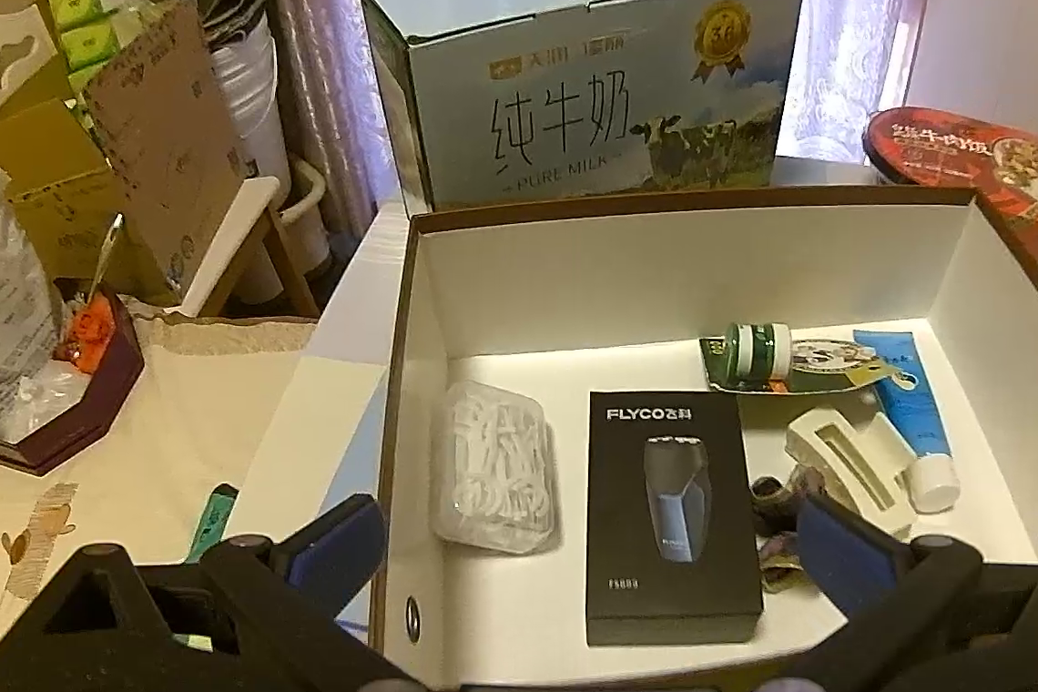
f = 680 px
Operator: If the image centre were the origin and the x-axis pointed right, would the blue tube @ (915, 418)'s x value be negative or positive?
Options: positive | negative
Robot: positive
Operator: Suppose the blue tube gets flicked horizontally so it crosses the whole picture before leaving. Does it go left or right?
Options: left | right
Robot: left
